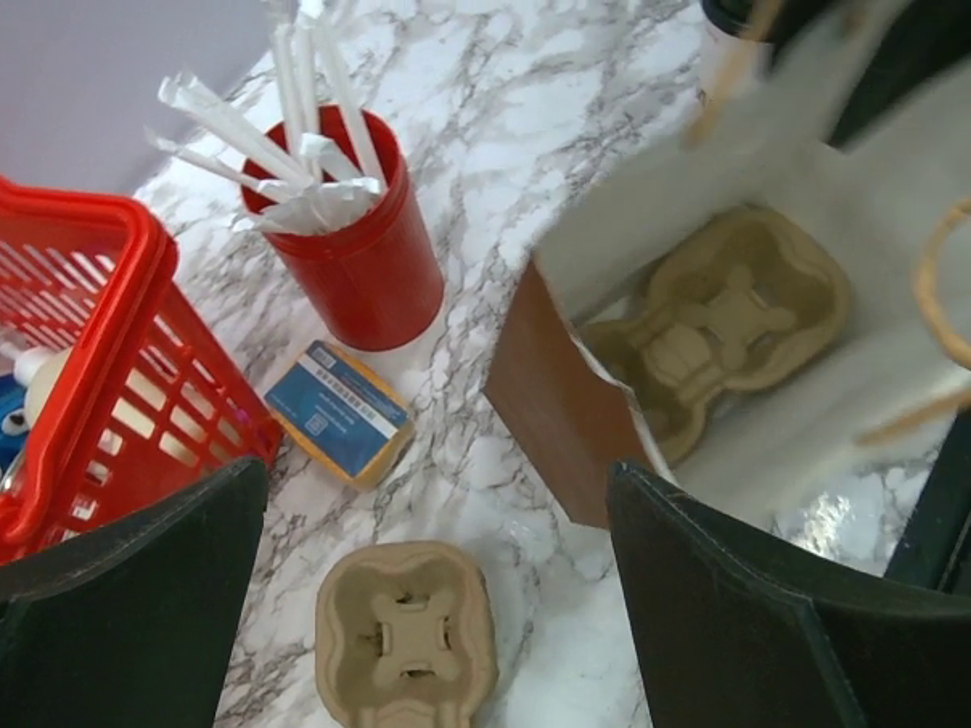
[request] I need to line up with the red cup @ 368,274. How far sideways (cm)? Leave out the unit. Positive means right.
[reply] -5.5
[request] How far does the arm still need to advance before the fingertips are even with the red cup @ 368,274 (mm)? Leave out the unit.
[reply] 248
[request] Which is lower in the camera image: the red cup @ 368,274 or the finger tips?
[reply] the finger tips
